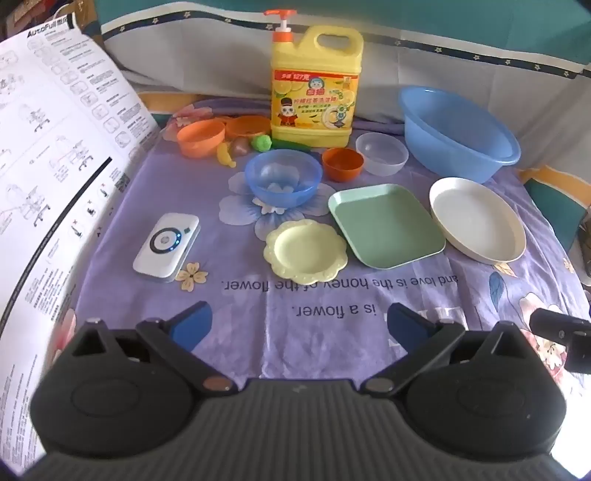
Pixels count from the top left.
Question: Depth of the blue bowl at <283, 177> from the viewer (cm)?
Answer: I'd estimate 42.2 cm.

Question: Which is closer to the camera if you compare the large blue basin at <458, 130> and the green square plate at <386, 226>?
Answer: Looks like the green square plate.

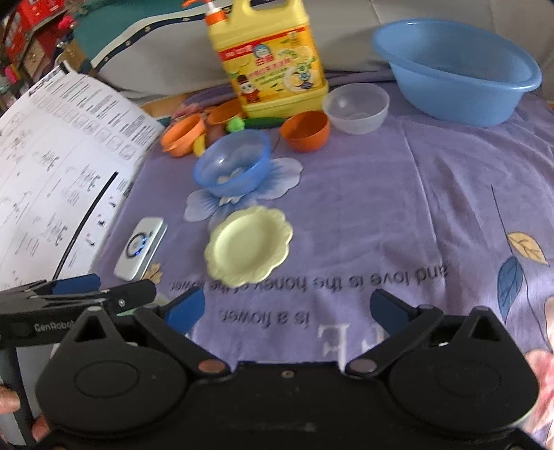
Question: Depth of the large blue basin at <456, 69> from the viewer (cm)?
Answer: I'd estimate 33.9 cm.

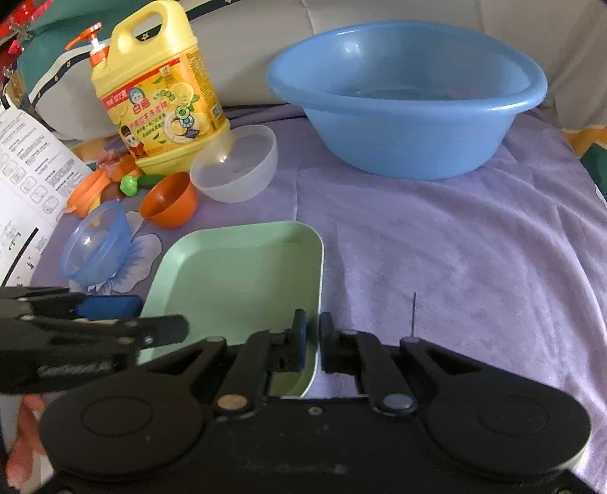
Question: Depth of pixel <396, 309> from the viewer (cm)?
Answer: I'd estimate 16.8 cm.

